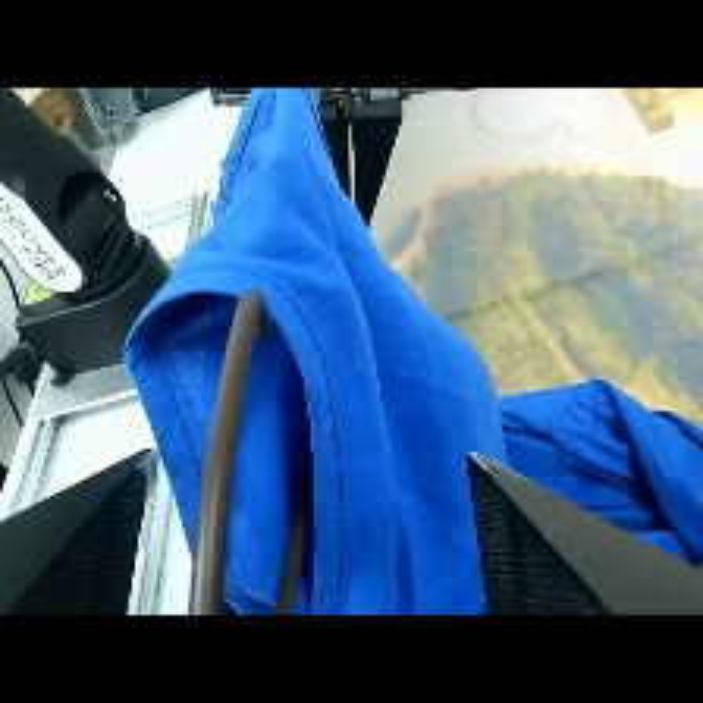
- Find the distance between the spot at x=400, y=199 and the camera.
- 71.3 cm
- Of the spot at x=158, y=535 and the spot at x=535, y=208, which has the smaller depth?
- The spot at x=158, y=535
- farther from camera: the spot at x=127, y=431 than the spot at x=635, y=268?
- Yes
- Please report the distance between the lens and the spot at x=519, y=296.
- 56.5 cm
